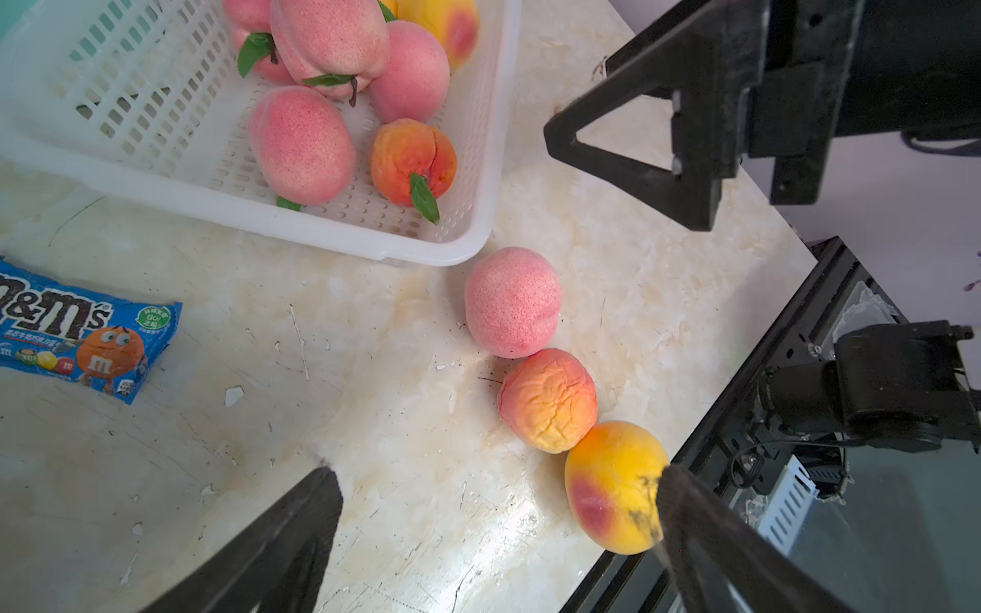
the yellow peach offset from the fingertips along pointing direction - 9 cm.
the yellow peach left-right relation to gripper - Right.
